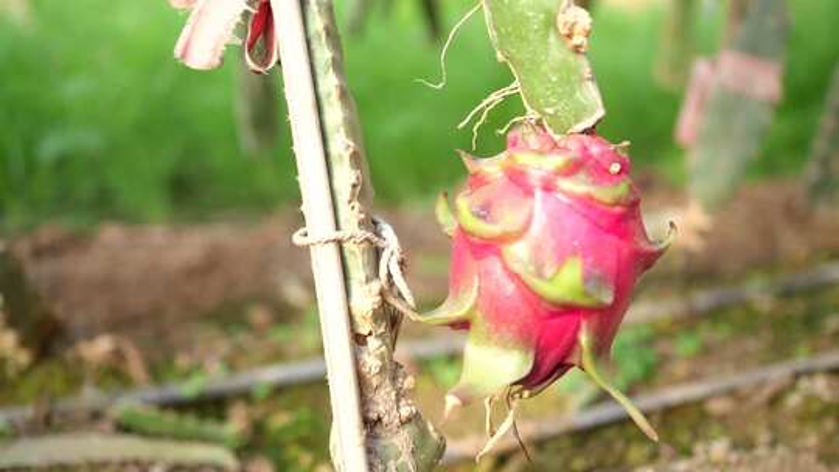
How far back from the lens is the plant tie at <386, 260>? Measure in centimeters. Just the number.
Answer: 71.8
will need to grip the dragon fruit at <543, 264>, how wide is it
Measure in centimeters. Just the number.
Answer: 7.8
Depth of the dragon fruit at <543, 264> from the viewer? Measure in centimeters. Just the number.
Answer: 63.0
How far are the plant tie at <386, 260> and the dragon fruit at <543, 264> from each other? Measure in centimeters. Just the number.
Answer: 10.8
